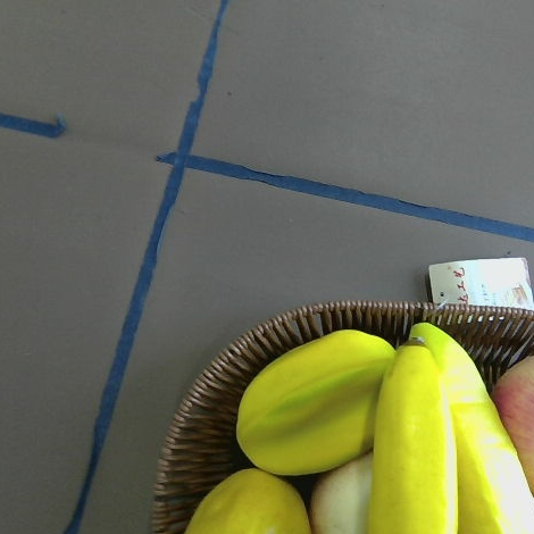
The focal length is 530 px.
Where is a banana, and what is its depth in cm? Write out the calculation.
Location: (412, 505)
Opposite edges: (374, 444), (453, 444)
Apparent span = 453 - 374 = 79 px
Physical span ≈ 3.7 cm
Depth = focal length * physical span / apparent span = 530 * 3.7 / 79 = 24.8 cm
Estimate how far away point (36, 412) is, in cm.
34.5
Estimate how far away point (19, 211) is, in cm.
36.7
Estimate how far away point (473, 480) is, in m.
0.258
